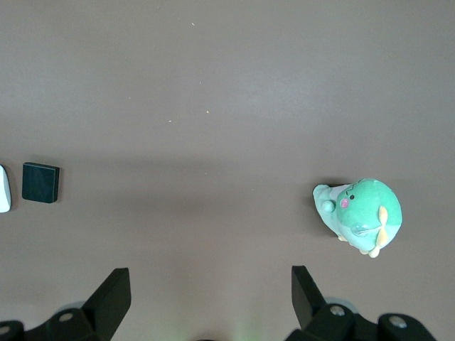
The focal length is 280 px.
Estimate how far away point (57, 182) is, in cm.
61.9
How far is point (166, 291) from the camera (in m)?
0.666
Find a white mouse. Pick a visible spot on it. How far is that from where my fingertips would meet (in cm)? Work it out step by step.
Where the fingertips would meet: pixel (211, 271), depth ~ 16.4 cm
White mouse: pixel (5, 195), depth ~ 61.2 cm
Ahead = object depth - fingertip depth = 61.2 - 16.4 = 44.8 cm
Right of the fingertips ~ -49.2 cm
Down from the fingertips ~ -0.7 cm
Straight-line distance = sqrt(ahead**2 + right**2 + down**2) = sqrt(44.8**2 + (-49.2)**2 + (-0.7)**2) = 66.5 cm
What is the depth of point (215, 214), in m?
0.629
